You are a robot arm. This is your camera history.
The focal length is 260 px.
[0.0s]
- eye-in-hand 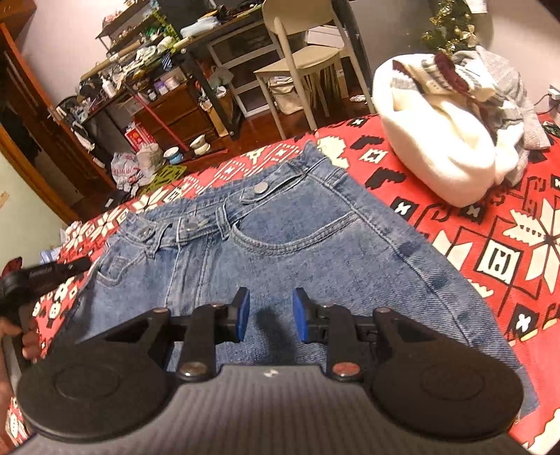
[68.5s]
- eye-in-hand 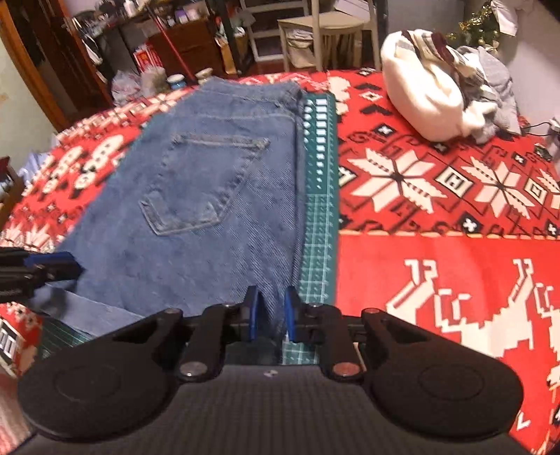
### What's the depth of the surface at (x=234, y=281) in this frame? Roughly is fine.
18 cm

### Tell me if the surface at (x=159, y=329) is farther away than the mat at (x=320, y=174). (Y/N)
N

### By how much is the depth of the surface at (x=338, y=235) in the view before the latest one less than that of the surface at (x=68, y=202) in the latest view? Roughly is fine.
11 cm

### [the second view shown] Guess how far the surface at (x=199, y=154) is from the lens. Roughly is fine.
25 cm

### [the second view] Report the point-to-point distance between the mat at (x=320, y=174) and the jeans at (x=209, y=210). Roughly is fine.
11 cm

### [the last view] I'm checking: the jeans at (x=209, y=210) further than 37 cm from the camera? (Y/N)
N

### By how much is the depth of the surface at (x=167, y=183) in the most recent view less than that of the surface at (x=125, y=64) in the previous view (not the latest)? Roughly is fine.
120 cm

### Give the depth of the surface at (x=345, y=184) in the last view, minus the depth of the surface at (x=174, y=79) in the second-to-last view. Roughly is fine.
-126 cm

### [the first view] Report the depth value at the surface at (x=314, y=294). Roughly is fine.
18 cm

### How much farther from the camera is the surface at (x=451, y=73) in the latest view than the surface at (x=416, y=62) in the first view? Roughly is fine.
4 cm

